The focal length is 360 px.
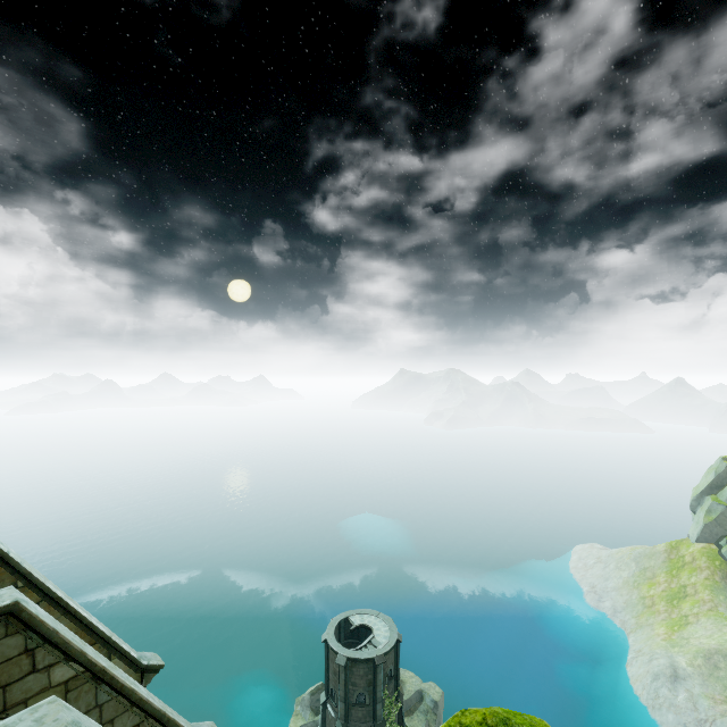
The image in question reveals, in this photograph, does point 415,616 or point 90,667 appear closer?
point 90,667

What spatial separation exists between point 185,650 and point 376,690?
5225 cm

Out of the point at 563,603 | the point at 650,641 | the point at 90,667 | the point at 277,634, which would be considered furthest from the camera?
the point at 277,634

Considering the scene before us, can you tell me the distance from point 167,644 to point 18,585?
78205 mm

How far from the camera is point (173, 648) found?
219 feet

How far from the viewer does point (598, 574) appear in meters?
69.2

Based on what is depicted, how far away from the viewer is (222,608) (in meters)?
77.1

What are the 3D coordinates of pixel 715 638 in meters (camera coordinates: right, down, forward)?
(44.07, 34.53, 45.56)

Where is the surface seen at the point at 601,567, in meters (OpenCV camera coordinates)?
(46.11, 39.51, 70.44)

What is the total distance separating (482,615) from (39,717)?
8391 cm

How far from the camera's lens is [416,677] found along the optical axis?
136ft

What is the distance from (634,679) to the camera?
46.8 meters

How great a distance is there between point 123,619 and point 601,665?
8562 centimetres

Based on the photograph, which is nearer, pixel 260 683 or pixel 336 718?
pixel 336 718

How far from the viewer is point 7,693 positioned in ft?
23.6

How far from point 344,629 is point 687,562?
57974 millimetres

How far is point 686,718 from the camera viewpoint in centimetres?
4009

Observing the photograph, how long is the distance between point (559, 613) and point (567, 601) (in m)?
3.10

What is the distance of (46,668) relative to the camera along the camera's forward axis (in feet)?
25.1

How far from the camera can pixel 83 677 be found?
812cm

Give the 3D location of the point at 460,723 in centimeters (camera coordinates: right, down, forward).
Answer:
(68, 252, 254)

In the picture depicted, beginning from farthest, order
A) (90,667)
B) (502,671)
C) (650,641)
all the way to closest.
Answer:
1. (502,671)
2. (650,641)
3. (90,667)

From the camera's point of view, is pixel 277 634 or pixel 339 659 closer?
pixel 339 659
